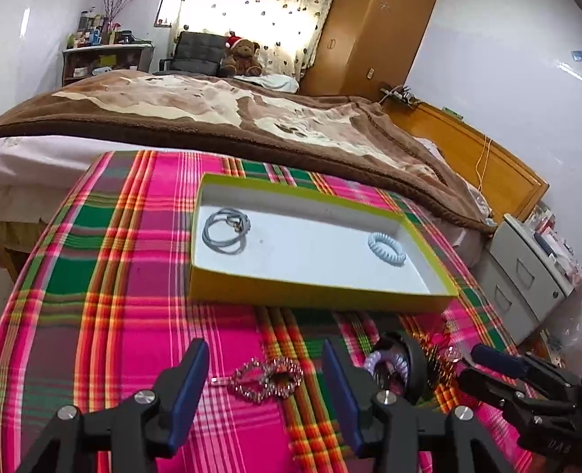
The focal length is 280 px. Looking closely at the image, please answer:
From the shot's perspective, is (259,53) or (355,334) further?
(259,53)

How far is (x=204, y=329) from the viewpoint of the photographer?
6.70 inches

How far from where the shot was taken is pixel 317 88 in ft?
7.074

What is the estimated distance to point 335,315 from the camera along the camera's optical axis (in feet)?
0.729

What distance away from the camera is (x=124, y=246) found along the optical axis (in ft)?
0.658

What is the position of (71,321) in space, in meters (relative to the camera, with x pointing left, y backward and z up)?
(0.144, -0.131, -0.051)

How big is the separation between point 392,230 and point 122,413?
379mm

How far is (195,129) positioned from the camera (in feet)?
1.641

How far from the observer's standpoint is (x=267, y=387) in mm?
148

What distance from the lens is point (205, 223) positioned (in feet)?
0.828

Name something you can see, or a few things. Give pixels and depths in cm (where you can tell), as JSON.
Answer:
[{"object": "yellow-green tray", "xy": [313, 295], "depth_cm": 20.2}, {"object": "brown blanket", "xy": [223, 114]}, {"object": "plaid cloth", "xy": [125, 288], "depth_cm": 17.1}, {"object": "light-blue spiral band", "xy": [387, 250]}, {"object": "sparkly beaded bracelet", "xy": [268, 379]}]

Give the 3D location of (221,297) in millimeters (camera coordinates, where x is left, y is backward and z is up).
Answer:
(49, -187, -43)

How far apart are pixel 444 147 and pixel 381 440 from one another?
5.918 ft

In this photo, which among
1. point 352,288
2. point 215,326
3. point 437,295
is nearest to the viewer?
point 215,326

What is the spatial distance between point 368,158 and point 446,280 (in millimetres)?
710

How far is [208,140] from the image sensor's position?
0.510m

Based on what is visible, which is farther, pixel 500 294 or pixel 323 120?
pixel 323 120

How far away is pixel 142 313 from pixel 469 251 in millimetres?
1022
